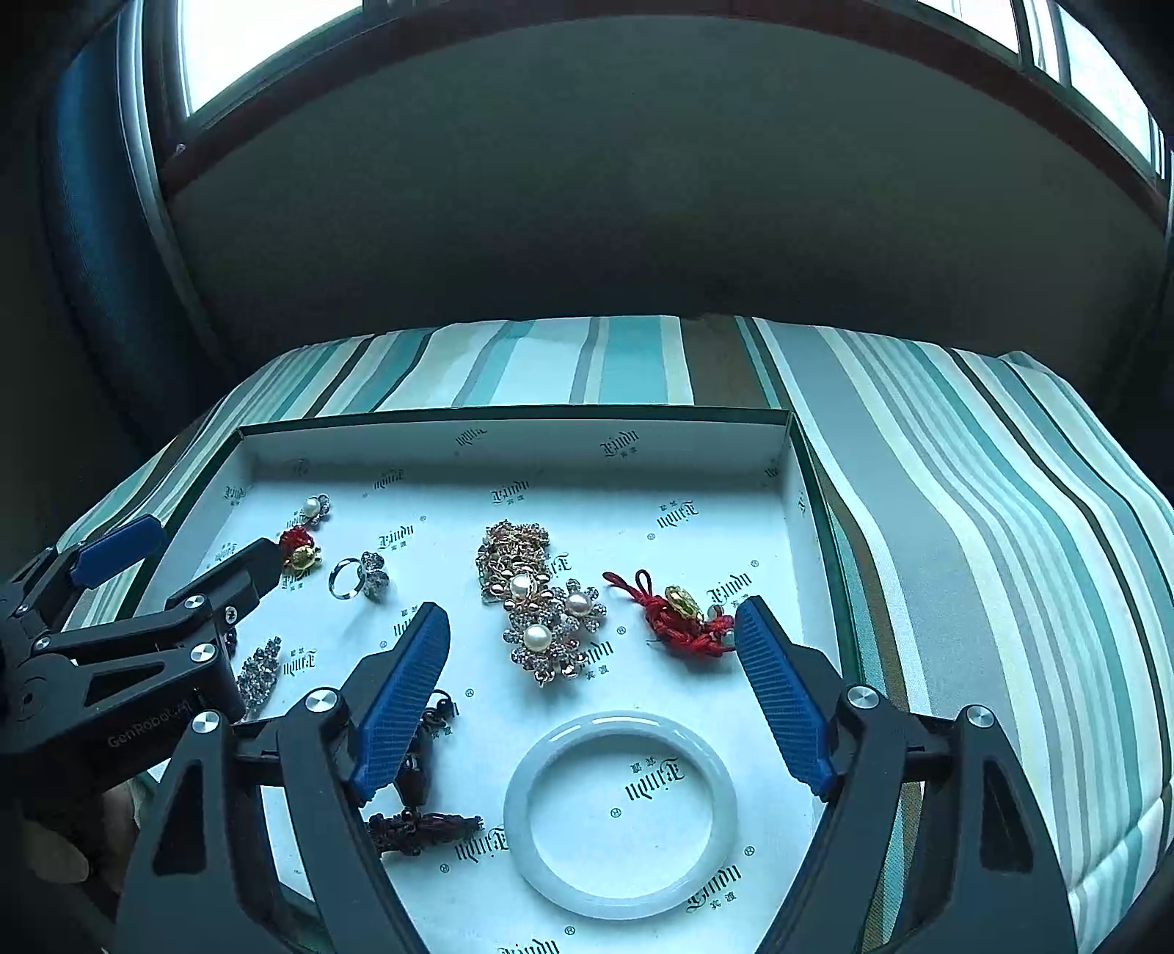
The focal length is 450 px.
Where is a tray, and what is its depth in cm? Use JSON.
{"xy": [703, 498], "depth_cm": 19.3}
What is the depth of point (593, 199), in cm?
47.1
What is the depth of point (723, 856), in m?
0.091
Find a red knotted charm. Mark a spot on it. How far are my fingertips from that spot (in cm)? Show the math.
Where the fingertips would meet: pixel (596, 614), depth ≈ 12.9 cm
Red knotted charm: pixel (674, 617), depth ≈ 14.4 cm
Ahead = object depth - fingertip depth = 14.4 - 12.9 = 1.5 cm
Right of the fingertips ≈ 2.6 cm
Down from the fingertips ≈ 0.6 cm
Distance = √(ahead² + right² + down²) = √(1.5² + 2.6² + 0.6²) = 3.1 cm
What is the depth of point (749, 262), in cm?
50.8
